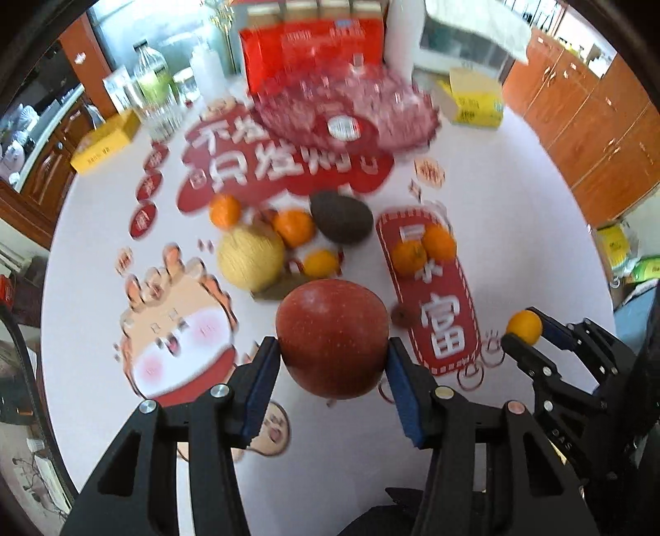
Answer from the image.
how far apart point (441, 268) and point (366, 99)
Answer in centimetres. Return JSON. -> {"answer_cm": 32.5}
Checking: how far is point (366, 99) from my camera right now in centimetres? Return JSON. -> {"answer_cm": 36.5}
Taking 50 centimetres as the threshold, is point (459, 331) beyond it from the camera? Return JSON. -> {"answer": false}
